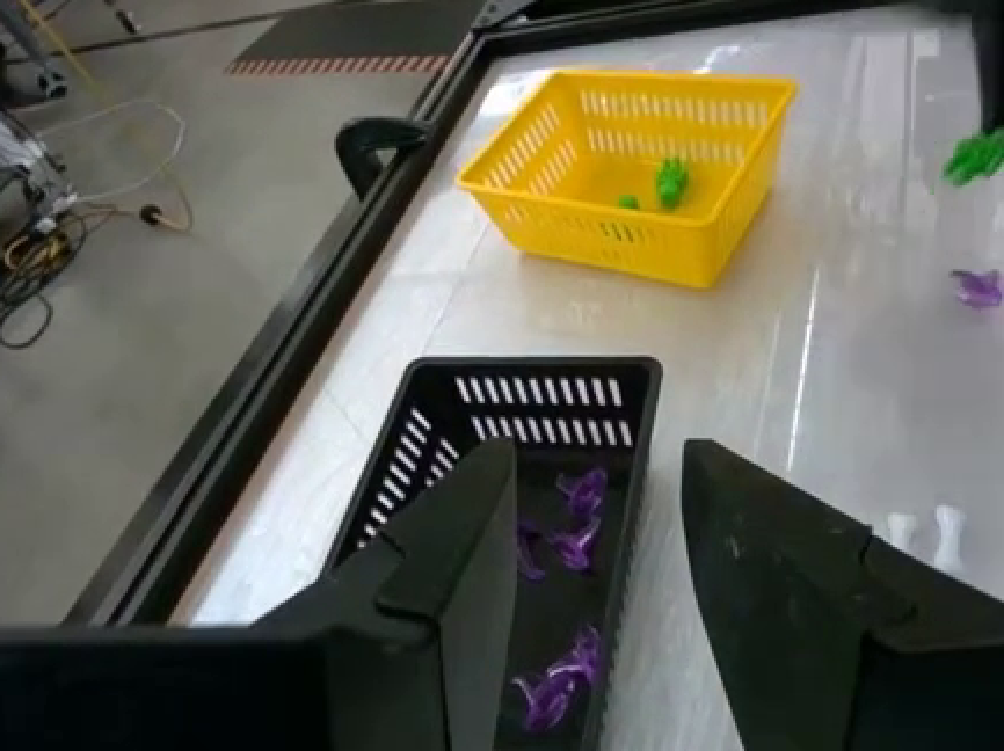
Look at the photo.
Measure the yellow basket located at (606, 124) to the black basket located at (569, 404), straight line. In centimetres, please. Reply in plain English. The actual distance between the yellow basket located at (606, 124) and the black basket located at (569, 404) is close to 21.4 centimeters.
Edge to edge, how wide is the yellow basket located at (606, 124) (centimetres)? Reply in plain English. From the image, the width of the yellow basket located at (606, 124) is estimated at 15.4 centimeters.
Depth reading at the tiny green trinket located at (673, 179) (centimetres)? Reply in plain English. The estimated depth of the tiny green trinket located at (673, 179) from the camera is 42.6 centimeters.
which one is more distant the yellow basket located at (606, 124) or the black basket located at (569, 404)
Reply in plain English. Out of the yellow basket located at (606, 124) and the black basket located at (569, 404), the one further from the camera is the yellow basket.
